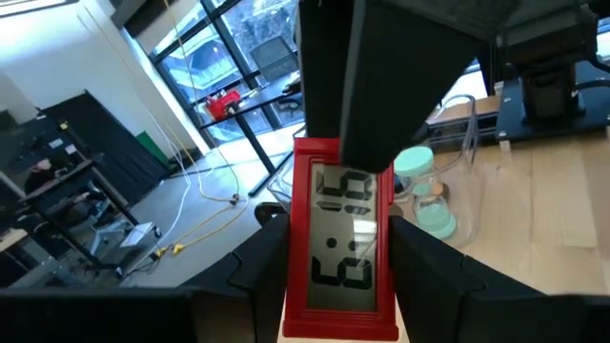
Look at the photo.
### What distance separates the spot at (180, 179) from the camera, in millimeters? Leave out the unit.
4724

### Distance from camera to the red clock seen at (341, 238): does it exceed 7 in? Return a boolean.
false

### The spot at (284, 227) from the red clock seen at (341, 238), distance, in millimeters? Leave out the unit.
20

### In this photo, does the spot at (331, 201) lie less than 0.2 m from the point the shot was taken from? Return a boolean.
true

